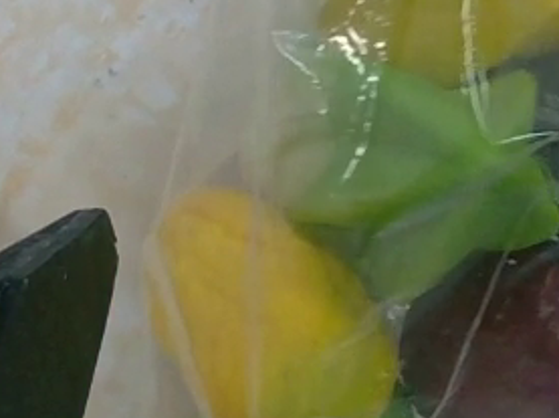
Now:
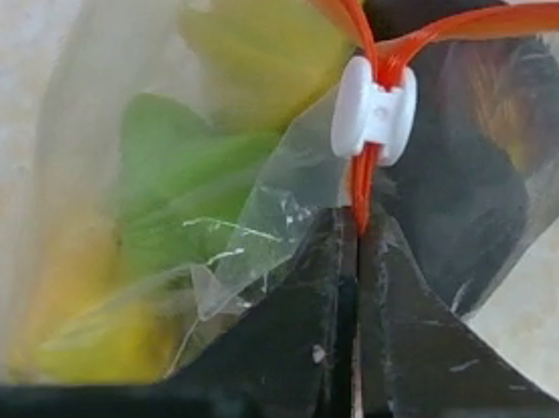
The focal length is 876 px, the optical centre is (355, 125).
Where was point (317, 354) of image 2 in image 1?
on the gripper
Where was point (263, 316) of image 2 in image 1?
on the gripper
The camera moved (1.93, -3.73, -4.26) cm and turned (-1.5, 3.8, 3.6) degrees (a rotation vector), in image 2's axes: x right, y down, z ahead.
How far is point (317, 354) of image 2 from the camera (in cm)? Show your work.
In image 1: it moves with the camera, so can't triangulate
Depth by eye ≈ 8.7 cm
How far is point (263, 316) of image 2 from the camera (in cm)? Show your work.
In image 1: it moves with the camera, so can't triangulate
Depth by eye ≈ 9.8 cm
